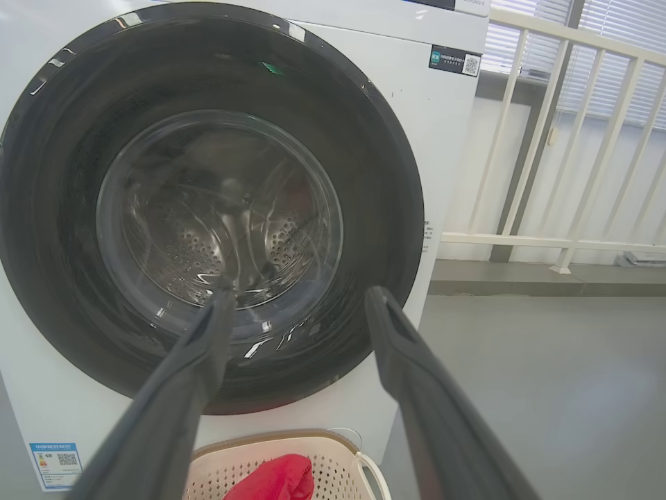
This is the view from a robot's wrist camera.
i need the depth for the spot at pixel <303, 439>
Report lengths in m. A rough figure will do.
0.55 m.
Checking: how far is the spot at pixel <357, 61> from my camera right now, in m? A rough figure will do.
0.40 m.
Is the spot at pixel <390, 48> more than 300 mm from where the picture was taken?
Yep.
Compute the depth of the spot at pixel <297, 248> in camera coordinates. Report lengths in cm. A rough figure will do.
48 cm.
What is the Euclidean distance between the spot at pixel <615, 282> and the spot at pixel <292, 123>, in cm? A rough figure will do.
205 cm.
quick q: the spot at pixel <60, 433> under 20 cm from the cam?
Nope.
